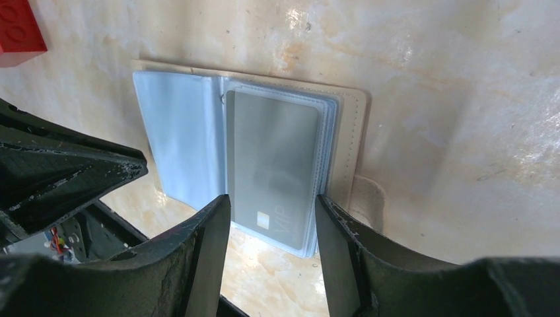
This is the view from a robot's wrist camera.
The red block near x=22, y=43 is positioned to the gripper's left.
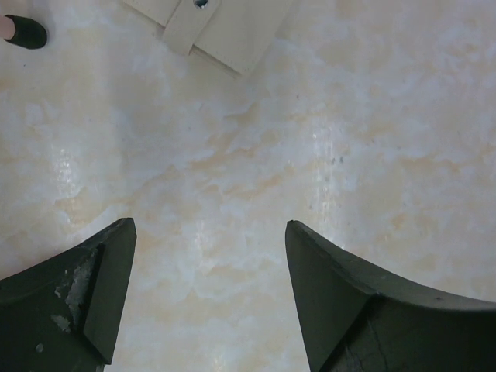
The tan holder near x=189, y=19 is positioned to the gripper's left.
